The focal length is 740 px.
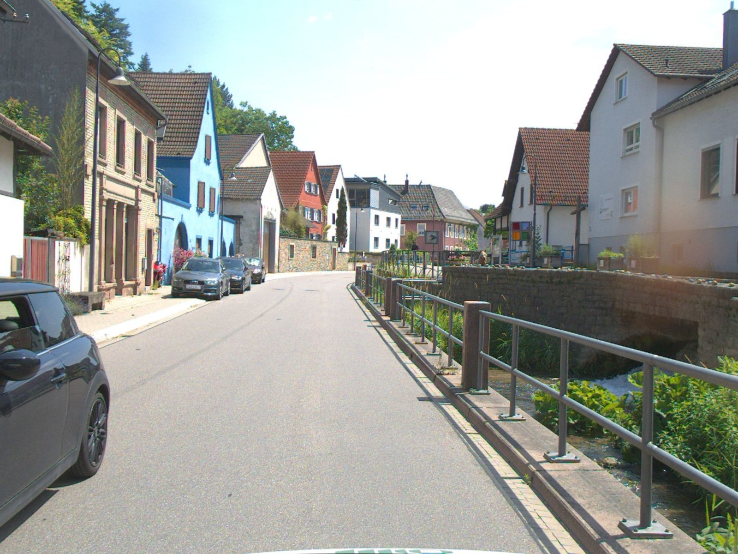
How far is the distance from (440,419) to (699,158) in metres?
24.1

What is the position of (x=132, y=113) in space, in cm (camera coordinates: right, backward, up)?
(-861, -2690, 567)

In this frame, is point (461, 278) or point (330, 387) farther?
point (461, 278)

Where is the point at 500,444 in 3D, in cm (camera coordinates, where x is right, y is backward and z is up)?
(125, -713, -152)

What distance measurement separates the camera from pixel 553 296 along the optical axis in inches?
676

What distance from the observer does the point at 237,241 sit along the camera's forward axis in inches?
2240

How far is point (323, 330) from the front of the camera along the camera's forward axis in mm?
18301

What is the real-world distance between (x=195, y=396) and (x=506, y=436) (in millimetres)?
3887

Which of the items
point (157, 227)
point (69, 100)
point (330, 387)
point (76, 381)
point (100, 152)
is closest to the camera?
point (76, 381)

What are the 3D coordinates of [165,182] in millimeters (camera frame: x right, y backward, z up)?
(-9765, -35615, 4325)

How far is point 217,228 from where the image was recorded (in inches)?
1911

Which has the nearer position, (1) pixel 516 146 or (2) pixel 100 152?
(2) pixel 100 152

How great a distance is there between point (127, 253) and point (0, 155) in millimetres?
13131

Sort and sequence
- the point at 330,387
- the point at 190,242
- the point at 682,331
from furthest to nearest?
the point at 190,242 > the point at 682,331 > the point at 330,387

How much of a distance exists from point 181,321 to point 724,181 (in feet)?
63.4

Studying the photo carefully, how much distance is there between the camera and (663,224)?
31324mm

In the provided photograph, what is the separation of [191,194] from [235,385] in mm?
32271

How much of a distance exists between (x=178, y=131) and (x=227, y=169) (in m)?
18.3

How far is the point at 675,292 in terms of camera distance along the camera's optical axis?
1336cm

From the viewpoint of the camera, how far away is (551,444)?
657 cm

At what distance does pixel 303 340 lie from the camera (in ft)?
52.4

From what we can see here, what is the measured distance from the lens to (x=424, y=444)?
273 inches

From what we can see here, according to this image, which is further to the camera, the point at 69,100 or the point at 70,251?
the point at 69,100
